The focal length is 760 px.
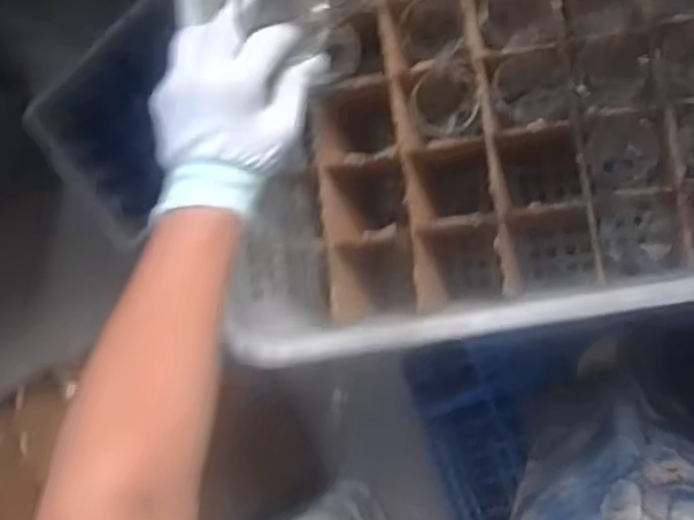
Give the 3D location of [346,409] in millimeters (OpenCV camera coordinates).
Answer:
(7, 333, 1774)

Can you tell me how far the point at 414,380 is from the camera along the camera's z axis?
1.448 m

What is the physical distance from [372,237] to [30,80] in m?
1.900

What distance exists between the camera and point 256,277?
0.805 meters

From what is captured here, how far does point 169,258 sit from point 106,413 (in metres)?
0.102

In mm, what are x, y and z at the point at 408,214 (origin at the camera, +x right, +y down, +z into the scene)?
(60, -45, 731)

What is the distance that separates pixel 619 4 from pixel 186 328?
1.673 feet

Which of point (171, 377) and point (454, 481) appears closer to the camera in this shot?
point (171, 377)

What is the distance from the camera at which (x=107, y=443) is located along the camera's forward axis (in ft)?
1.398

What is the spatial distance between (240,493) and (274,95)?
1178mm

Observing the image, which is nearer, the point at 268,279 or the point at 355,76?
the point at 355,76

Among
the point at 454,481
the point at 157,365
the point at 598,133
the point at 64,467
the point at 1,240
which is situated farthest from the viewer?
the point at 1,240

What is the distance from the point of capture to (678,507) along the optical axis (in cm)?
61.3

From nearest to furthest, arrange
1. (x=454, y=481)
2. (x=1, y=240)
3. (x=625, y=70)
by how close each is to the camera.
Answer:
(x=625, y=70), (x=454, y=481), (x=1, y=240)

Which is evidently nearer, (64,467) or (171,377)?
(64,467)

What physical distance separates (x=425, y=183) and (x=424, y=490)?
50.73 inches

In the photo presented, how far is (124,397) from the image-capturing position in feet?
1.436

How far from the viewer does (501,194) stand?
0.694 m

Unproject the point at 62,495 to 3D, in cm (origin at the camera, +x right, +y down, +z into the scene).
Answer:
(-13.4, 11.2, 40.8)

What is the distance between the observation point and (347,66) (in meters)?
0.715

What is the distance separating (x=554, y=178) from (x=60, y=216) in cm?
148.8

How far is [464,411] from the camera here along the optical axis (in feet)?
4.808

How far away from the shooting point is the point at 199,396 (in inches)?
18.73
